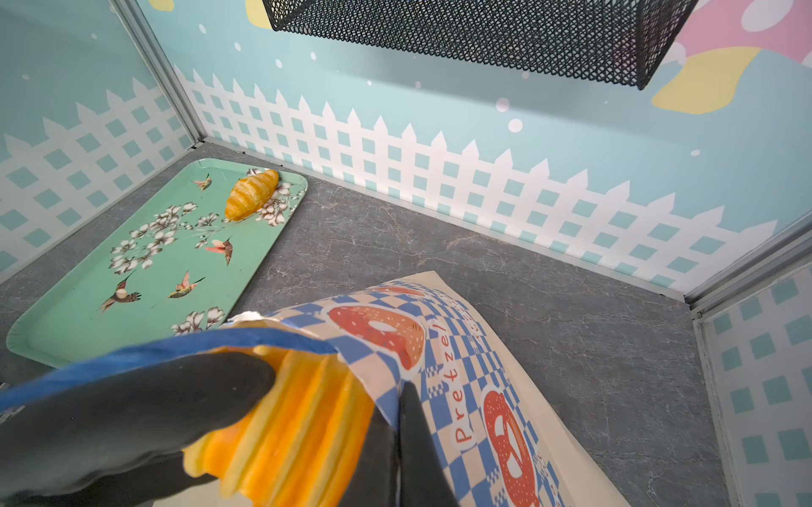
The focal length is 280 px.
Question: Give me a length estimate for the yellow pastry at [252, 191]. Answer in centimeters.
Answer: 13.7 centimeters

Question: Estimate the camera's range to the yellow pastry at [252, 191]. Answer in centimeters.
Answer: 57.7 centimeters

